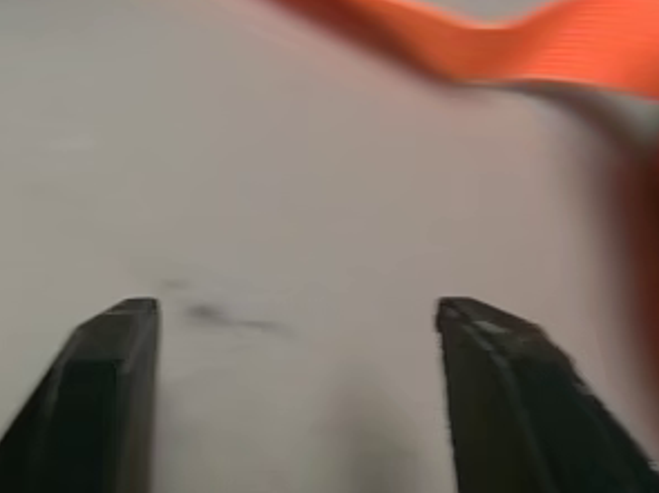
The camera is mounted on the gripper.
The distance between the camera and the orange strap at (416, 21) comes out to eight inches.
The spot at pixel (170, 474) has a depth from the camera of five inches.
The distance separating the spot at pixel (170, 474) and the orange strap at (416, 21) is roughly four inches.
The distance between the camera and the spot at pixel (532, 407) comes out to four inches.
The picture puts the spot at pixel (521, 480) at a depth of four inches.
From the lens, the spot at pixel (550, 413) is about four inches away.
